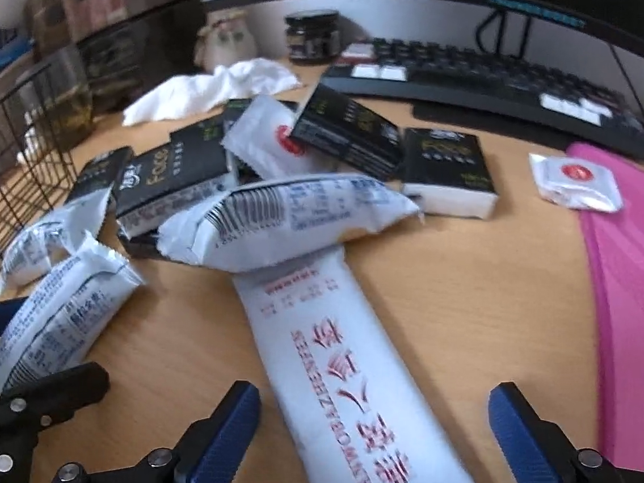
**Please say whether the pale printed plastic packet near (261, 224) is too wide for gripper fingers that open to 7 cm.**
no

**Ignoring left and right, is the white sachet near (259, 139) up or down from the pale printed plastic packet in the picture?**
up

